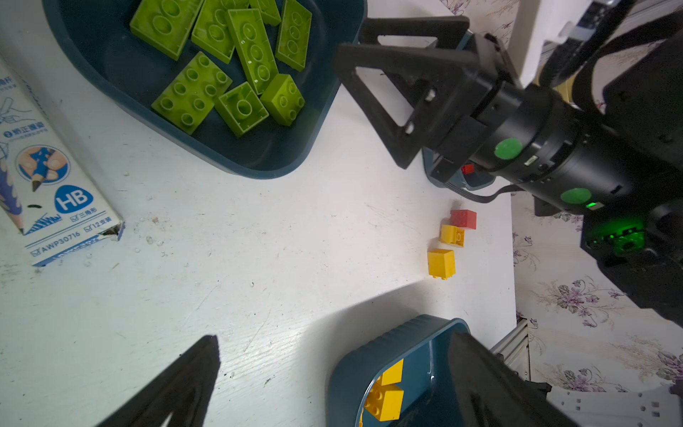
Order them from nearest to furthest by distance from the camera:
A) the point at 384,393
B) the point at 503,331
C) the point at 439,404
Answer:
the point at 384,393
the point at 439,404
the point at 503,331

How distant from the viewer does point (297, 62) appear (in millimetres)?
261

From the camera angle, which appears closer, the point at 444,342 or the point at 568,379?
the point at 444,342

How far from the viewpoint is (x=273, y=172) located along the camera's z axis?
0.604 ft

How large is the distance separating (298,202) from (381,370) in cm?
18.8

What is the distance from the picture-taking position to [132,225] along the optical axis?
18.4 centimetres

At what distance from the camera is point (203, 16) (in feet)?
0.679

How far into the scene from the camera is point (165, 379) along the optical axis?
0.231 feet

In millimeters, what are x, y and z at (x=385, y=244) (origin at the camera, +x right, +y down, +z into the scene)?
(72, 48, 355)

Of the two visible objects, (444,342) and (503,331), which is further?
(503,331)

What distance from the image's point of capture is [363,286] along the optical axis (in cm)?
32.6

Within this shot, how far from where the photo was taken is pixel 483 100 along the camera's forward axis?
4.96 inches

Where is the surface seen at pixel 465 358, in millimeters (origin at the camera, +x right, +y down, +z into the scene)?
(46, 49, 85)

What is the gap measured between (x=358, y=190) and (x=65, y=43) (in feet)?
0.881

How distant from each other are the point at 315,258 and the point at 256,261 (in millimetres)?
70

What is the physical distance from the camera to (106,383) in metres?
0.174

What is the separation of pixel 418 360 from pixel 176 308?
0.362 m

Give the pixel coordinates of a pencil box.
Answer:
[48,185]
